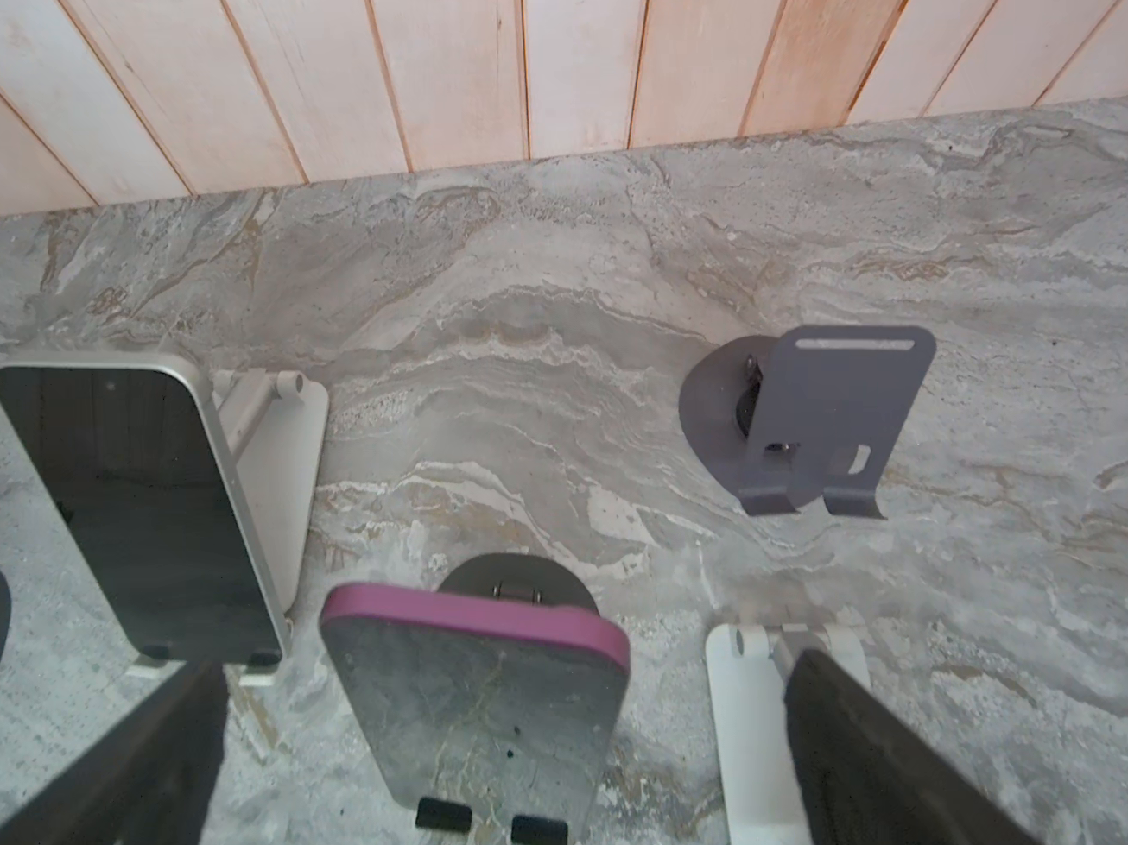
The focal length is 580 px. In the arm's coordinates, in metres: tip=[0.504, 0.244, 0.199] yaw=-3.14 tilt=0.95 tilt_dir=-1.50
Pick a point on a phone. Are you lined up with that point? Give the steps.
Phone: at (478, 707)
Where the gripper would land if lowered straight down: (517, 682)
Offset right in the image ~ -0.012 m
Offset up in the image ~ -0.006 m
Image right, in the arm's axes = (cos(yaw), sin(yaw)) = (cos(-3.14), sin(-3.14)) = (-1.000, -0.002)
Image up, in the arm's axes = (-sin(yaw), cos(yaw)) = (0.002, -1.000)
Move = offset right * image right + offset up * image up = -0.012 * (-1.000, -0.002) + (-0.006) * (0.002, -1.000) = (0.012, 0.006) m
Goal = tip + move = (0.504, 0.244) + (0.012, 0.006) = (0.516, 0.250) m
Distance to move = sqrt(0.012**2 + 0.006**2) = 0.013 m
Lined up (within 0.02 m)? 0.013 < 0.02, so yes
